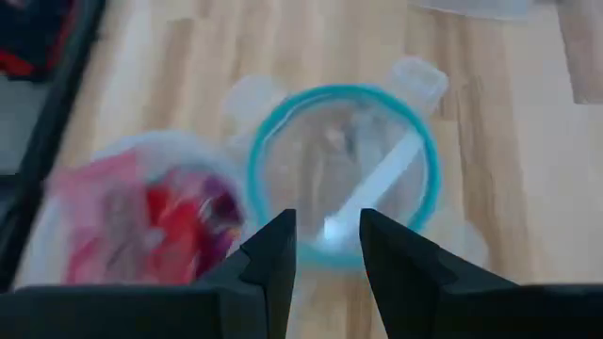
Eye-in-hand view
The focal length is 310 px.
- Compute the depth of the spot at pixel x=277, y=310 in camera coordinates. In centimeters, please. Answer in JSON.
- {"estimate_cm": 6.9}
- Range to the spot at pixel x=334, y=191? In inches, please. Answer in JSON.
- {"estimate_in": 10.9}
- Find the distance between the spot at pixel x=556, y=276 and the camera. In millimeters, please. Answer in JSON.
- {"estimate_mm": 215}
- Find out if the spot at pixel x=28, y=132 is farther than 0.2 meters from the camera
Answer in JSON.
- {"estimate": true}
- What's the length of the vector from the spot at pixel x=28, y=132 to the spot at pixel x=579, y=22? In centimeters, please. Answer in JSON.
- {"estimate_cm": 56.3}
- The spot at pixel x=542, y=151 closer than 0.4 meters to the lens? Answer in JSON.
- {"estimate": true}
